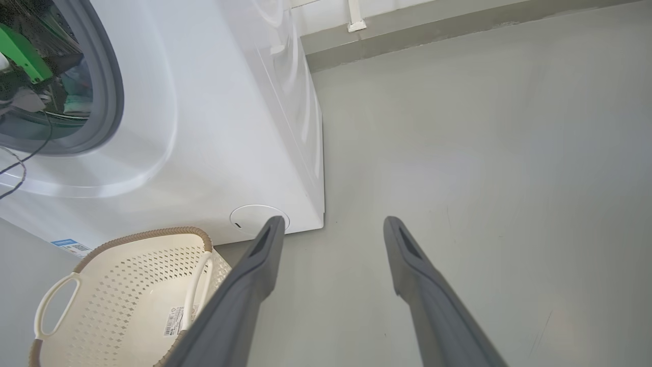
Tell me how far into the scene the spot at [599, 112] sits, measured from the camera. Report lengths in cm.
The depth is 49.2 cm.
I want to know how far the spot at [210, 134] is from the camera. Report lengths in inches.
It's roughly 11.6 in from the lens.
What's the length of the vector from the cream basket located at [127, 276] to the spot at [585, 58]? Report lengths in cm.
They're about 117.8 cm apart.
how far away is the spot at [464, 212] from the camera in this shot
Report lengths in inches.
The depth is 17.0 in.
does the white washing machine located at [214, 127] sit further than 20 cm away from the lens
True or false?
true
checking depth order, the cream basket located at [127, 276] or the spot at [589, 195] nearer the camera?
The spot at [589, 195] is closer to the camera.
